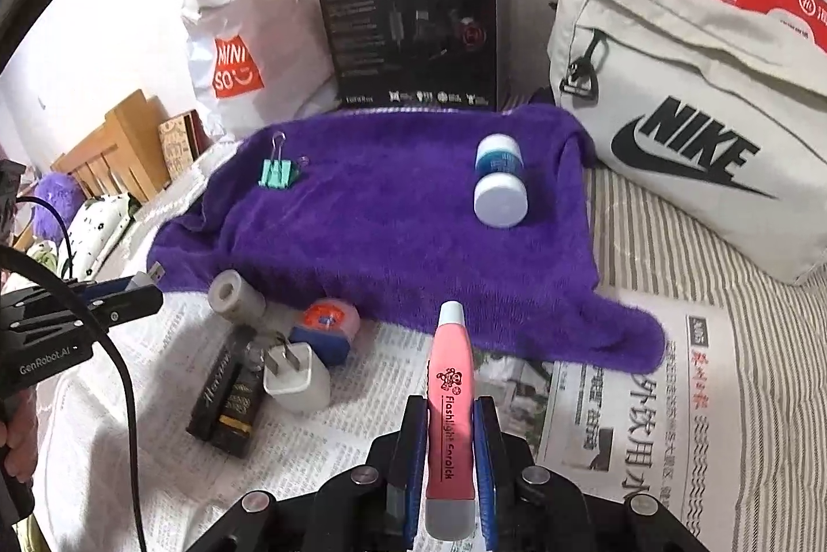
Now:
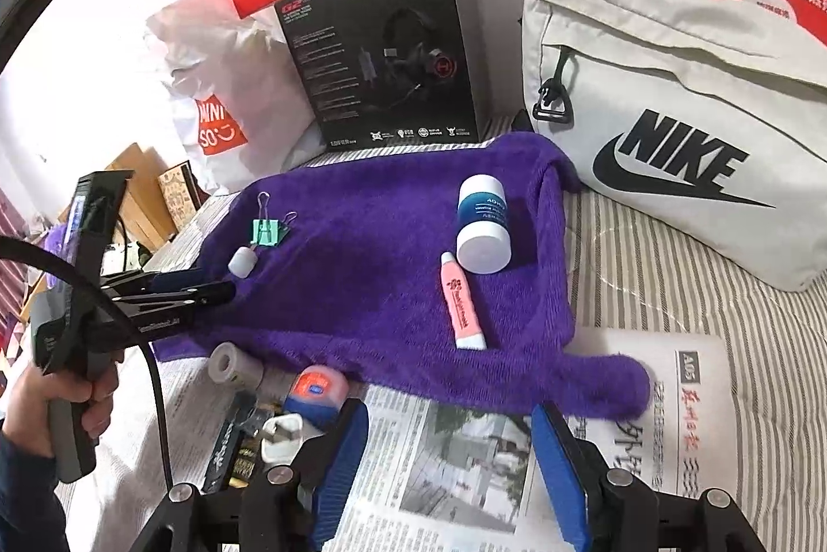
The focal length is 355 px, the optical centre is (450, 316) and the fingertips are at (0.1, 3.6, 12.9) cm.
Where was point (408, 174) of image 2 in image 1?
[429, 130]
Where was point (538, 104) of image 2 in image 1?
[566, 79]
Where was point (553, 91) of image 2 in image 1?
[582, 68]
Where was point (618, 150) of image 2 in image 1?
[638, 130]
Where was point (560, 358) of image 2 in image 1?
[588, 297]
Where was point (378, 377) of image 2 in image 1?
[393, 313]
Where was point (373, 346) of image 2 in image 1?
[396, 273]
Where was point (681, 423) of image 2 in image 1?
[691, 382]
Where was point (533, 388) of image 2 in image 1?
[556, 332]
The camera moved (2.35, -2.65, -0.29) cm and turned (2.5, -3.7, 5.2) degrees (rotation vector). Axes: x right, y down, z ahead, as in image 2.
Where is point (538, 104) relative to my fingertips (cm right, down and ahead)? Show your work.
Match in image 1: (566, 79)
Lens distortion: too large to triangulate
Estimated depth ≈ 24.0 cm
Right of the camera ≈ 7.1 cm
Down from the camera ≈ -17.0 cm
From the fingertips = (right, down, depth) - fingertips = (7.1, -17.0, 24.0) - (0.1, 3.6, 12.9) = (7.0, -20.6, 11.1) cm
Would closing now pinch that exact spot? no
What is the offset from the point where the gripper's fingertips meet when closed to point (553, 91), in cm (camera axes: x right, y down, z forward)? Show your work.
Match in image 1: (582, 68)
Lens distortion: too large to triangulate
Estimated depth ≈ 23.0 cm
Right of the camera ≈ 8.1 cm
Down from the camera ≈ -17.8 cm
From the fingertips = (right, down, depth) - fingertips = (8.1, -17.8, 23.0) - (0.1, 3.6, 12.9) = (8.0, -21.4, 10.1) cm
Would closing now pinch that exact spot? no
